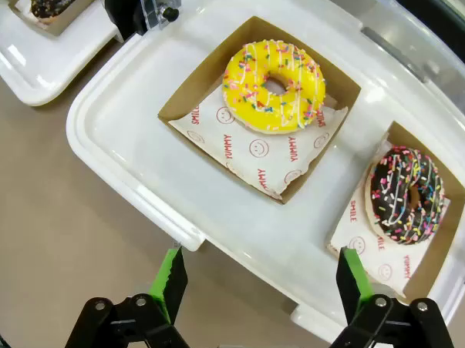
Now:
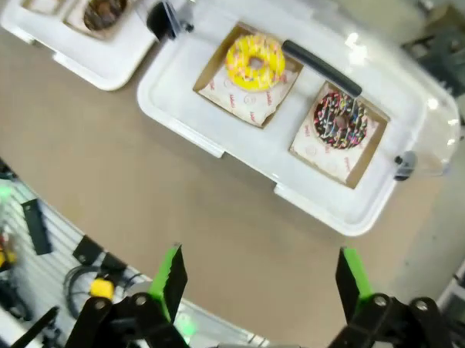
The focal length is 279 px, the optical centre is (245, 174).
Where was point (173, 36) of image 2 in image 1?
[143, 29]
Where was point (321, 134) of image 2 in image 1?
[383, 218]
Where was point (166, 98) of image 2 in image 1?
[114, 129]
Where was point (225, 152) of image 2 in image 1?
[206, 241]
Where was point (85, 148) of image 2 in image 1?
out of view
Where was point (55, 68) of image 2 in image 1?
out of view
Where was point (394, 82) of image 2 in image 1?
[463, 140]
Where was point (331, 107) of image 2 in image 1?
[401, 171]
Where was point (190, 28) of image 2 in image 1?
[173, 15]
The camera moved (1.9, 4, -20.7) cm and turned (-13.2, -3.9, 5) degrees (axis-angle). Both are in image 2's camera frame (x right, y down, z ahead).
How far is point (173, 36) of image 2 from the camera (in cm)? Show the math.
Same point in image 1: (143, 29)
Lens distortion: too large to triangulate
Depth ≈ 40.9 cm
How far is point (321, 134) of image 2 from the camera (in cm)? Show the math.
Same point in image 1: (383, 218)
Lens distortion: too large to triangulate
Depth ≈ 42.3 cm
